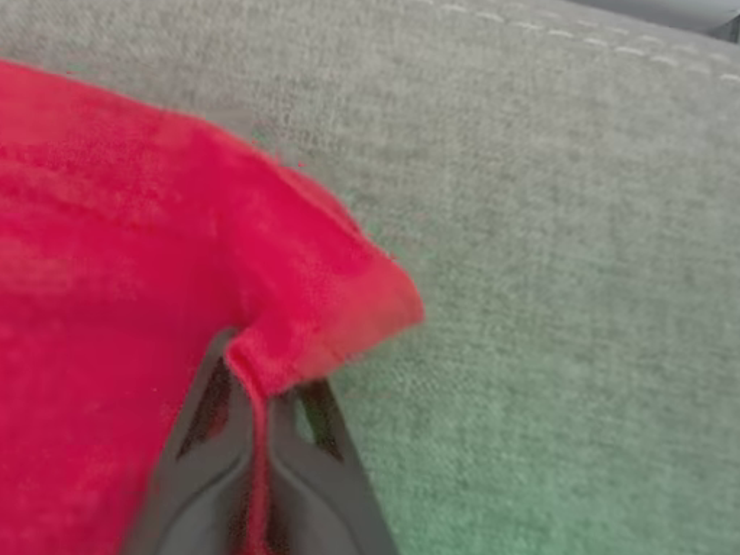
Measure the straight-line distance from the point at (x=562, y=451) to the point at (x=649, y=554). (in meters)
They're about 0.020 metres apart.
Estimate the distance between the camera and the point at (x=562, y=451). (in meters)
Depth: 0.108 metres.
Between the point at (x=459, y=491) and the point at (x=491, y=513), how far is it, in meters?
0.006 metres or so.
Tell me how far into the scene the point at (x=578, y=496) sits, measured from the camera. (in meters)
I'd say 0.108 metres.
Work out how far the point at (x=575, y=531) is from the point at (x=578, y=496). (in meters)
It's about 0.005 metres.
